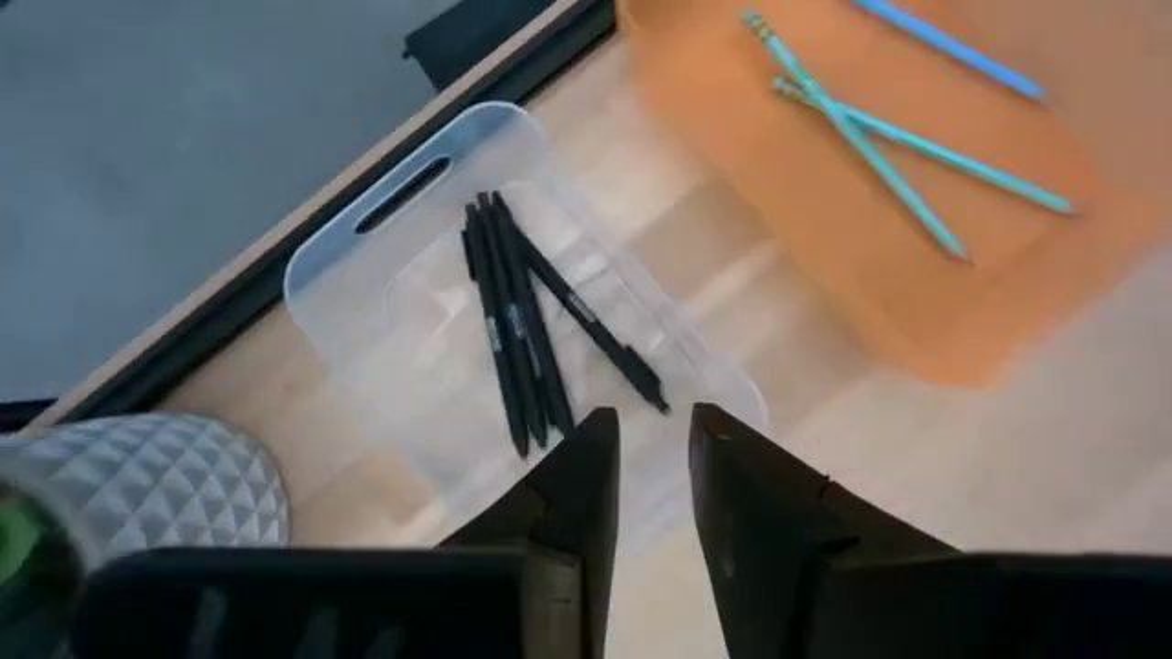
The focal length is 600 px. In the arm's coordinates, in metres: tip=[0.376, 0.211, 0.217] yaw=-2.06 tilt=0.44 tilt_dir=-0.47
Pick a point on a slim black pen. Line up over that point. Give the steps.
Slim black pen: at (515, 339)
Going straight down, the gripper lands at: (614, 404)
Gap right in the picture ~ -0.055 m
Gap up in the picture ~ 0.037 m
Picture right, in the arm's axes = (cos(yaw), sin(yaw)) = (cos(-2.06), sin(-2.06)) = (-0.470, -0.883)
Picture up, in the arm's axes = (-sin(yaw), cos(yaw)) = (0.883, -0.470)
Move = gap right * picture right + gap up * picture up = -0.055 * (-0.470, -0.883) + 0.037 * (0.883, -0.470) = (0.059, 0.031) m
New position = tip + move = (0.376, 0.211) + (0.059, 0.031) = (0.435, 0.242) m
Length of the move = sqrt(0.059**2 + 0.031**2) = 0.067 m
Lined up before the move (within 0.02 m)? 0.067 >= 0.02, so no
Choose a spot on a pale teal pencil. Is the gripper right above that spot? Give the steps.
Pale teal pencil: at (971, 165)
Going straight down, the gripper lands at: (614, 404)
Gap right in the picture ~ 0.201 m
Gap up in the picture ~ 0.133 m
Picture right, in the arm's axes = (cos(yaw), sin(yaw)) = (cos(-2.06), sin(-2.06)) = (-0.470, -0.883)
Picture up, in the arm's axes = (-sin(yaw), cos(yaw)) = (0.883, -0.470)
Move = gap right * picture right + gap up * picture up = 0.201 * (-0.470, -0.883) + 0.133 * (0.883, -0.470) = (0.023, -0.240) m
New position = tip + move = (0.376, 0.211) + (0.023, -0.240) = (0.399, -0.029) m
Length of the move = sqrt(0.023**2 + (-0.240)**2) = 0.241 m
Lined up (within 0.02 m)? 0.241 >= 0.02, so no
